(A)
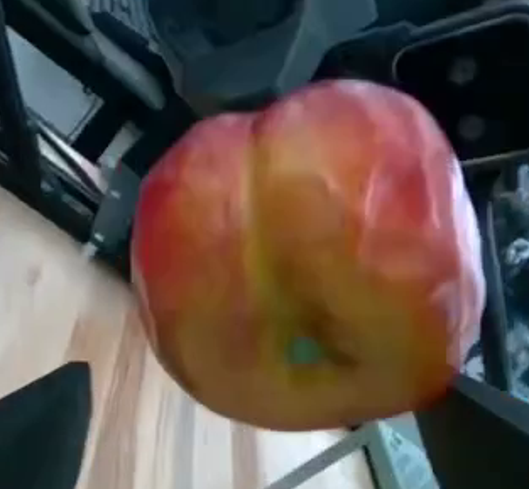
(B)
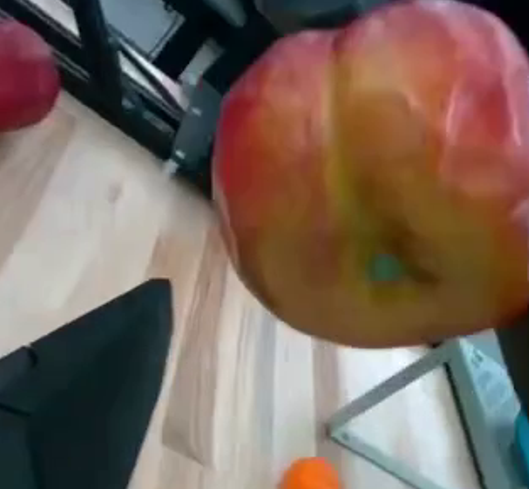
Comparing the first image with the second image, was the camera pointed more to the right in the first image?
yes
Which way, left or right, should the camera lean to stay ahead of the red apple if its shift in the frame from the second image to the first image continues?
left
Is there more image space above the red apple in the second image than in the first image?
no
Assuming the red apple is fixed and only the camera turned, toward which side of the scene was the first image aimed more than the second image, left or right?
right
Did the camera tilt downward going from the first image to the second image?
yes
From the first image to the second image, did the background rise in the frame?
yes
